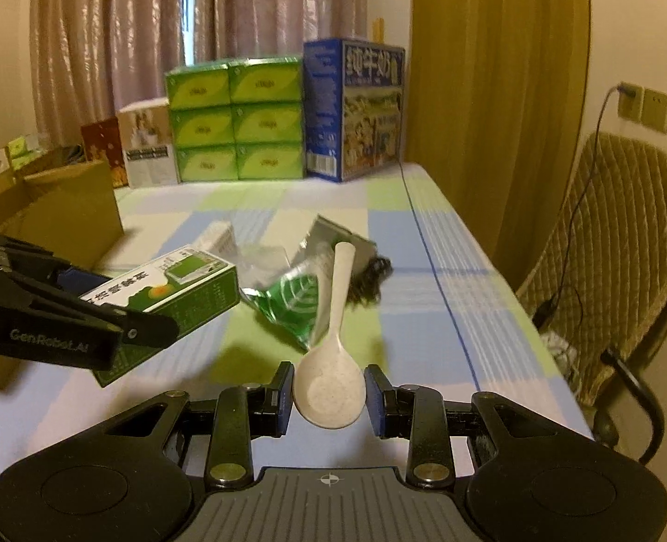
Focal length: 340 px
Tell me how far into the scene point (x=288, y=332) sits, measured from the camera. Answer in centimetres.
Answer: Around 30.1 cm
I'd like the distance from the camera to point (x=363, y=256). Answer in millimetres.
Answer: Around 402 mm
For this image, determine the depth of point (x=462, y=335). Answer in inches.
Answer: Around 12.4 in
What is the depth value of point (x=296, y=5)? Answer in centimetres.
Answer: Around 118.7 cm
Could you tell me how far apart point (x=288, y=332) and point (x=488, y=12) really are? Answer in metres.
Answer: Around 0.813 m
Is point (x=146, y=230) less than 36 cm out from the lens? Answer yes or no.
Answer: No
